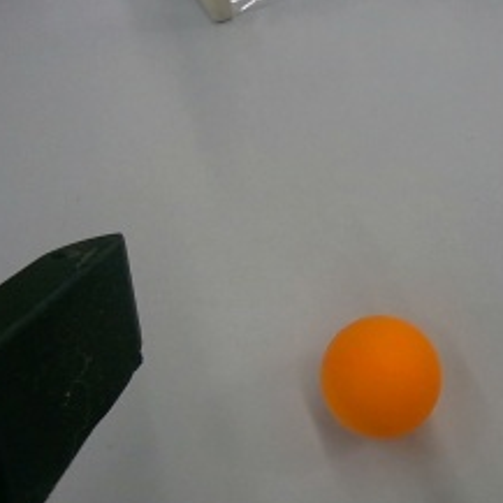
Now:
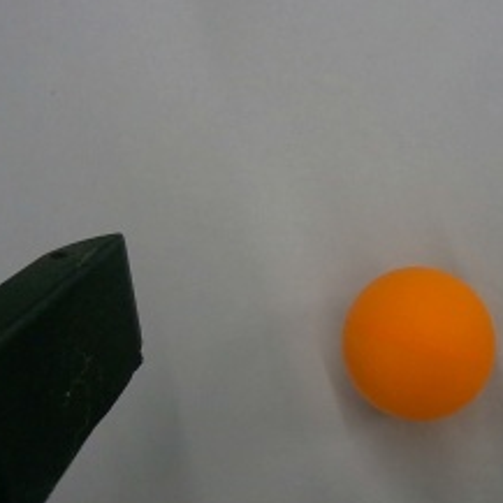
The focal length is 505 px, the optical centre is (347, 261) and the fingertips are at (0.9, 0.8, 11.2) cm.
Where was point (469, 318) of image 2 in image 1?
[423, 355]
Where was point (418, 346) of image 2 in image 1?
[381, 372]
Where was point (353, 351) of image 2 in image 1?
[329, 380]
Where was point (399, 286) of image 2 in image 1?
[366, 329]
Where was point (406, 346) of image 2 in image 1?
[372, 373]
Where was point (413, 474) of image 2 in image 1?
[382, 492]
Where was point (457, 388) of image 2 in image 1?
[413, 406]
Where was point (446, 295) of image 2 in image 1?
[401, 333]
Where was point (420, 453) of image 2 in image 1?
[385, 474]
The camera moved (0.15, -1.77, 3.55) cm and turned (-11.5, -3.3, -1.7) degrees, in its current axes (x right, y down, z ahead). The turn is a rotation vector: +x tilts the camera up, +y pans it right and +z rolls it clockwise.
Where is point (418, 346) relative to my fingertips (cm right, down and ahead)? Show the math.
Same point in image 1: (381, 372)
Lens distortion: small
Without the rotation = (381, 372) rotated by (11.5, 3.3, 1.7) degrees = (408, 271)
Disparity in y = 271 - 346 = -75 px
Pixels from centre = 271 - 261 = 10 px
Depth = (focal length * move down - pixels from centre * move ahead) / disparity = (505 * (-1.77) - 10 * 3.55) / (-75) = (-893.85 - 35.5) / (-75) = -929.35 / (-75) = 12.4 cm
Right of the camera = (x - centre x) * depth / focal length = (418 - 347) * 12.4 / 505 = 1.7 cm
Down from the camera = (y - centre y) * depth / focal length = (346 - 261) * 12.4 / 505 = 2.1 cm
From the fingertips = (right, down, depth) - fingertips = (1.7, 2.1, 12.4) - (0.9, 0.8, 11.2) = (0.8, 1.3, 1.2) cm
Is that point where the fingertips would close? maybe
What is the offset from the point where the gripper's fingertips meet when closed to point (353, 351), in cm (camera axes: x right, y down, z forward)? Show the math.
Same point in image 1: (329, 380)
Lens distortion: small
Without the rotation = (329, 380) rotated by (11.5, 3.3, 1.7) degrees = (356, 276)
Disparity in y = 276 - 351 = -75 px
Pixels from centre = 276 - 261 = 15 px
Depth = (focal length * move down - pixels from centre * move ahead) / disparity = (505 * (-1.77) - 15 * 3.55) / (-75) = (-893.85 - 53.25) / (-75) = -947.1 / (-75) = 12.6 cm
Right of the camera = (x - centre x) * depth / focal length = (353 - 347) * 12.6 / 505 = 0.1 cm
Down from the camera = (y - centre y) * depth / focal length = (351 - 261) * 12.6 / 505 = 2.2 cm
From the fingertips = (right, down, depth) - fingertips = (0.1, 2.2, 12.6) - (0.9, 0.8, 11.2) = (-0.8, 1.4, 1.4) cm
Is that point where the fingertips would close? maybe
